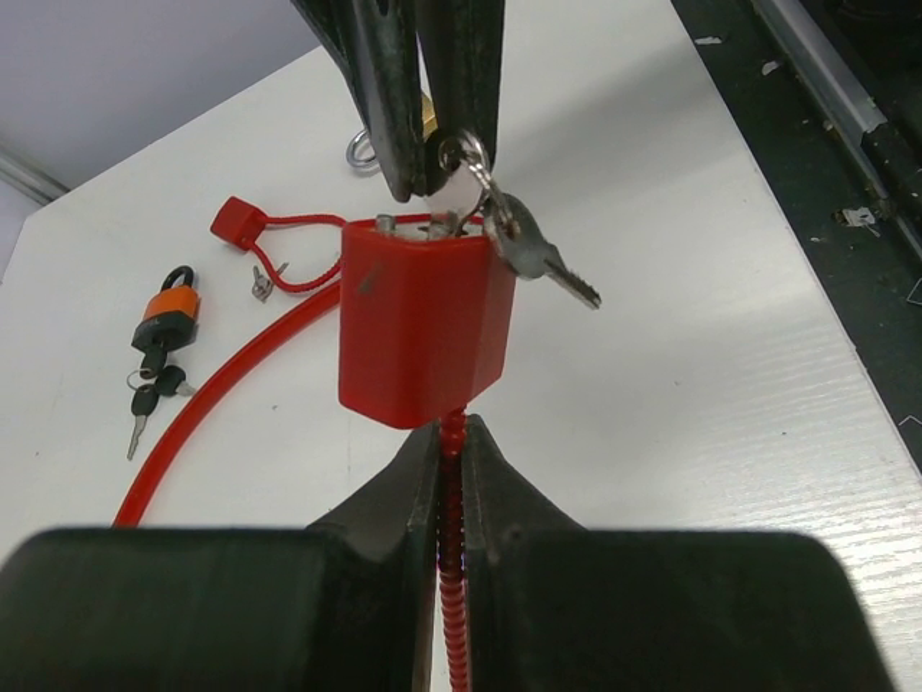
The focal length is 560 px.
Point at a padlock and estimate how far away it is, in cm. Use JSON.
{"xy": [427, 303], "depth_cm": 8.2}
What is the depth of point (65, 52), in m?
0.560
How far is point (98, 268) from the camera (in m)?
0.522
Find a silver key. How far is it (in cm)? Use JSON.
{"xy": [516, 237], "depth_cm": 9.4}
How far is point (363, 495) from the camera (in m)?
0.091
